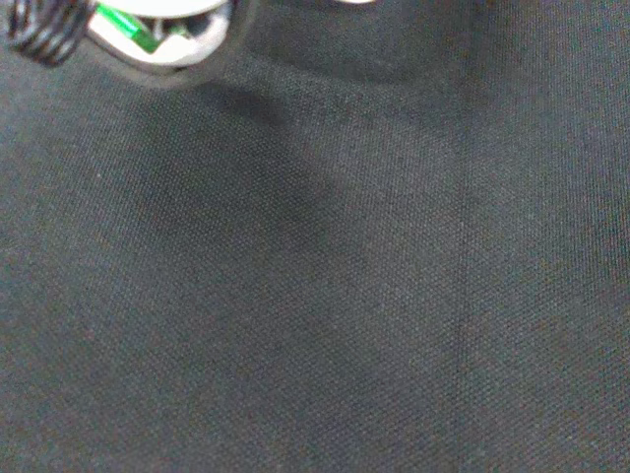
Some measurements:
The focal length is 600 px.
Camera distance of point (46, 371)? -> 10.3 cm
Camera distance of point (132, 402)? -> 10.1 cm
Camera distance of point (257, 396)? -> 10.3 cm
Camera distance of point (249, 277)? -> 11.2 cm
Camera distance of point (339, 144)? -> 12.6 cm
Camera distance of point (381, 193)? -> 12.2 cm
